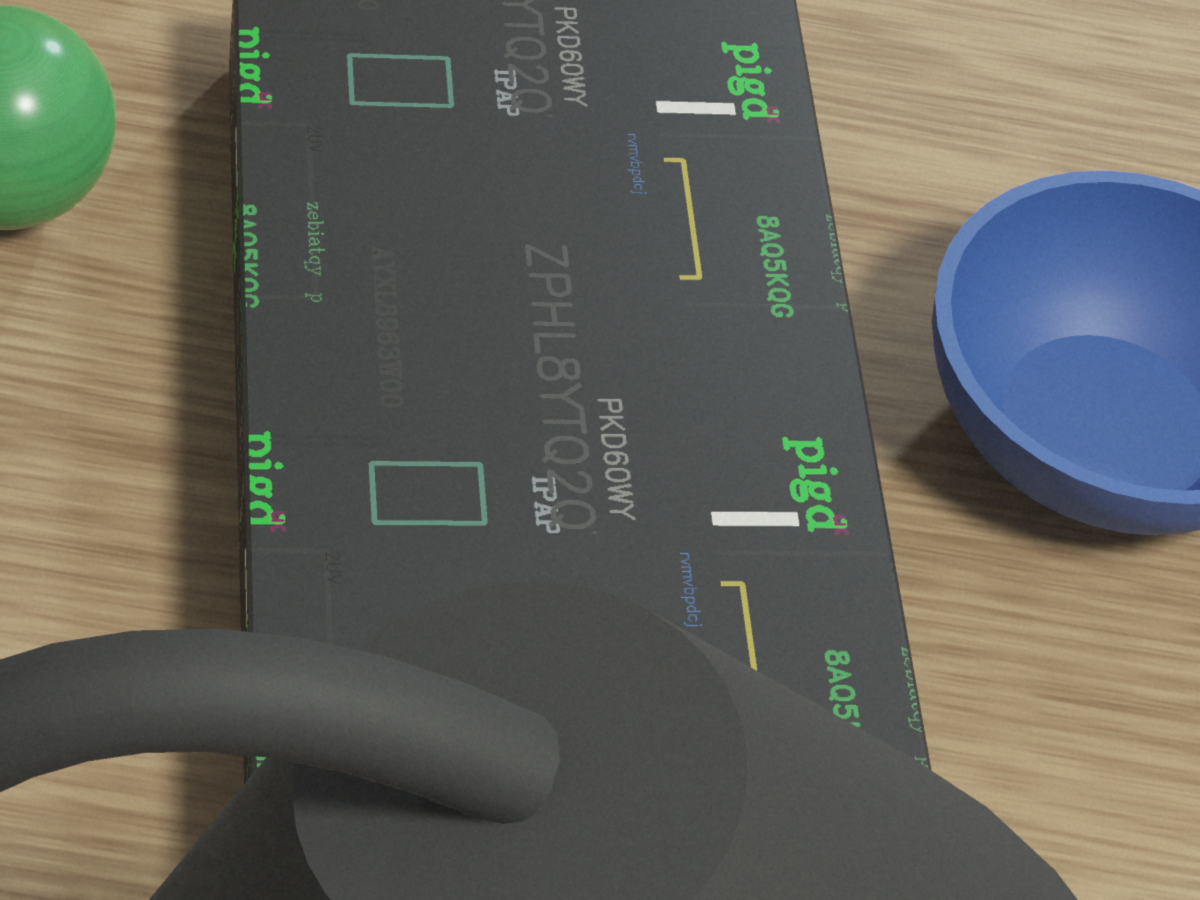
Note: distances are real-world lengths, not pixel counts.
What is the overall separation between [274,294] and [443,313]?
0.031 meters

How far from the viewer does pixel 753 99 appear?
609mm

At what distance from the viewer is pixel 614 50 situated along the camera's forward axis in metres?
0.612

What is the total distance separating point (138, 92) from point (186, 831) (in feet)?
0.566

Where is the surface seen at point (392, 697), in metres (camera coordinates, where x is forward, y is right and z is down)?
(0.256, -0.017, 0.021)

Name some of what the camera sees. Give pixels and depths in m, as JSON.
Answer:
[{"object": "bowl", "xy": [1081, 345], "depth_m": 0.612}]

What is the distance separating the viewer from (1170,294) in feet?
2.013

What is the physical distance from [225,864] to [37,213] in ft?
1.027

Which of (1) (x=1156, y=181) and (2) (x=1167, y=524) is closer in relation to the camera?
(2) (x=1167, y=524)

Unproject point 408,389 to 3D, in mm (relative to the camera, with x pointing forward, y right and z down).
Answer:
(554, -34, -11)

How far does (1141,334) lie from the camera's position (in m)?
0.614

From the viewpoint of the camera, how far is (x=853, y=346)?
57.4 cm

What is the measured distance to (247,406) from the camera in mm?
547

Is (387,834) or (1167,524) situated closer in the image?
(387,834)

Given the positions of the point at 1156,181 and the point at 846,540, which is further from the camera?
the point at 1156,181

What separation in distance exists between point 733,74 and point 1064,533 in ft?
0.370

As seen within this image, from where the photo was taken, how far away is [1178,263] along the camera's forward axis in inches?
24.08

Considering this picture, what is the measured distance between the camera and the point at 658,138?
0.599m
